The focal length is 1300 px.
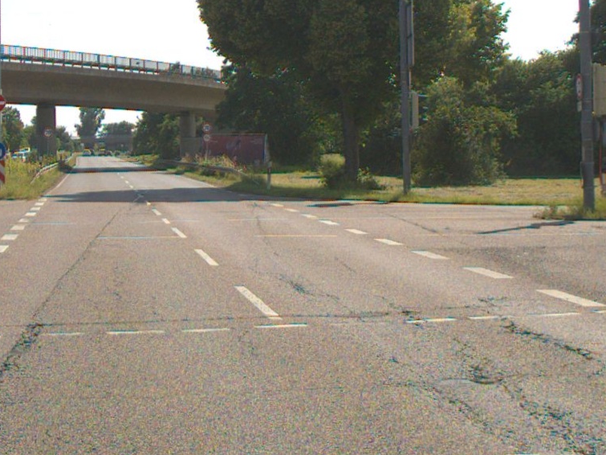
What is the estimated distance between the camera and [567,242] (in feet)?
75.4

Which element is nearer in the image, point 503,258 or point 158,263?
point 158,263

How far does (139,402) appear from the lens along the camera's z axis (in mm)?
7973

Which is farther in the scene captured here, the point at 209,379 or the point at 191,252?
the point at 191,252

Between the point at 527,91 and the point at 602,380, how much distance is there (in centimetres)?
7391

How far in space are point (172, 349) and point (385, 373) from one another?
6.07 feet

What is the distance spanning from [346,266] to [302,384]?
9.06 m

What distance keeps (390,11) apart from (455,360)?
138ft

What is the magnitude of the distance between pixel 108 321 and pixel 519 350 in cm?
364

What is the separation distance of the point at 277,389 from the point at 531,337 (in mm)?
3310

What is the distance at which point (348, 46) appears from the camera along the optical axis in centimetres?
5016

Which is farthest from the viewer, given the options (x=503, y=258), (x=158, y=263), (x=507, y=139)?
(x=507, y=139)

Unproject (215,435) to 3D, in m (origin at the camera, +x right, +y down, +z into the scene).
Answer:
(-0.48, 1.08, 7.14)

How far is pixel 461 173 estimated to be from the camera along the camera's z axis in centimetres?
6526

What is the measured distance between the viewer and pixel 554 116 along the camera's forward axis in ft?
262

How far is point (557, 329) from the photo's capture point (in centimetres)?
1173

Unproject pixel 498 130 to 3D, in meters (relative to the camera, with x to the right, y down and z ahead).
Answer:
(11.50, -5.54, 79.18)

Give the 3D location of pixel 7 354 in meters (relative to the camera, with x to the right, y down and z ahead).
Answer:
(-2.24, 0.93, 9.71)

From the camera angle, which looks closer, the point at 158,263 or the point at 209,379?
the point at 209,379

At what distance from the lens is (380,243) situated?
22.5 meters

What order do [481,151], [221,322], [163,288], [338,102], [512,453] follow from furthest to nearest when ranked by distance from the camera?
[481,151] → [338,102] → [163,288] → [221,322] → [512,453]

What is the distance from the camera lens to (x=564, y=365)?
32.5 ft

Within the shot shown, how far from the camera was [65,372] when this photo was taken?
899 centimetres
